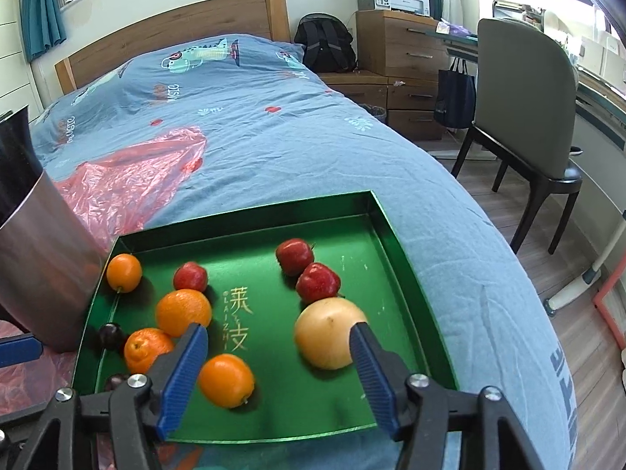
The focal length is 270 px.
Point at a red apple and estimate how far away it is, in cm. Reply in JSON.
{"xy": [319, 281], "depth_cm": 21.0}
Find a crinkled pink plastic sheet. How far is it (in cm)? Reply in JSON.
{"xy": [115, 194], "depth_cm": 39.1}
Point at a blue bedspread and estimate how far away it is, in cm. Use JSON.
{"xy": [282, 136], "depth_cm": 47.1}
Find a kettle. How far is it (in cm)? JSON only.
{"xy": [55, 279], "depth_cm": 18.7}
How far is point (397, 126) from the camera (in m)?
1.41
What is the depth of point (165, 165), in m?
0.44
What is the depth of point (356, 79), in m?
1.21
